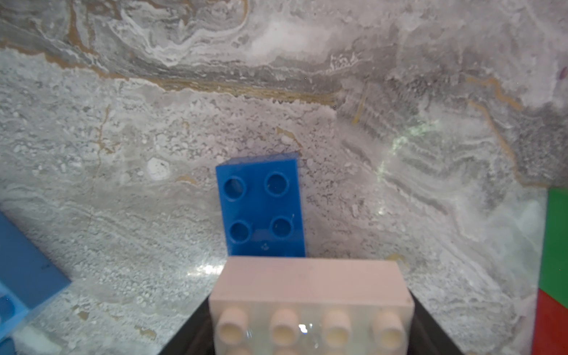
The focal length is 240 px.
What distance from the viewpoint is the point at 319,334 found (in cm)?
7.8

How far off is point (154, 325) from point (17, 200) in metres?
0.087

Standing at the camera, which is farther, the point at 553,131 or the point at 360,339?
the point at 553,131

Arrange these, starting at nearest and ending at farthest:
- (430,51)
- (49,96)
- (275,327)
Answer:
(275,327), (430,51), (49,96)

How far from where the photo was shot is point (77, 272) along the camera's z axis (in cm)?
13.6

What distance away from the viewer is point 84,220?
130 millimetres

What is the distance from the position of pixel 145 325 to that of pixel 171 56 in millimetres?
127

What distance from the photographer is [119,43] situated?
0.362 feet

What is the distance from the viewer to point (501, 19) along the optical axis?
9.1cm

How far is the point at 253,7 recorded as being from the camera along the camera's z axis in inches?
3.97

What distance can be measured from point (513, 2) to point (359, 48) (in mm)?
66

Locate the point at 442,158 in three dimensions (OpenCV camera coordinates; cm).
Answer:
(7.3, -0.8, 10.5)

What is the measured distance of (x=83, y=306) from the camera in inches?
5.52

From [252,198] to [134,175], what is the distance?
0.063 meters

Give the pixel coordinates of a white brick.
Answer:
(311, 284)

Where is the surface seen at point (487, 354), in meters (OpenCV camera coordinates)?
(0.107, 0.087, 0.123)

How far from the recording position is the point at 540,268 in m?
0.110

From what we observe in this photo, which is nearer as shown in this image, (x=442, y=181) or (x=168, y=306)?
(x=442, y=181)
